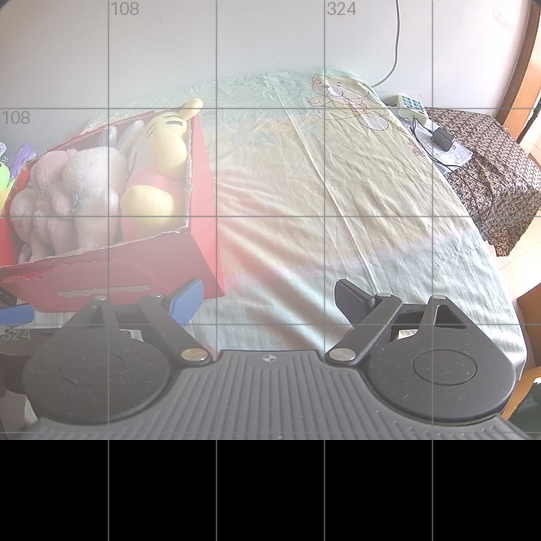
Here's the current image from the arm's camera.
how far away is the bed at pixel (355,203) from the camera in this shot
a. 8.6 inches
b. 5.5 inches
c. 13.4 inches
c. 13.4 inches

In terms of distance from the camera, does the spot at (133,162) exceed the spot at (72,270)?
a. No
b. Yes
b. Yes

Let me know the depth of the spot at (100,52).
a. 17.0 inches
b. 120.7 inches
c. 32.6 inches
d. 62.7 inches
a. 17.0 inches

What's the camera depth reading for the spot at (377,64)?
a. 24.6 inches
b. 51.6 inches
a. 24.6 inches

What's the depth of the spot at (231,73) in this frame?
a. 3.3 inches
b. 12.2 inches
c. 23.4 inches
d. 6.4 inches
c. 23.4 inches

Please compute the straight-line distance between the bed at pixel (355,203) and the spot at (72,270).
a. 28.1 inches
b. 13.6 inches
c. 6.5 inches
b. 13.6 inches

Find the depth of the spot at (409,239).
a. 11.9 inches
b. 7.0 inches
a. 11.9 inches

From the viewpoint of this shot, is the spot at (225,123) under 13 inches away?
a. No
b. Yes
a. No

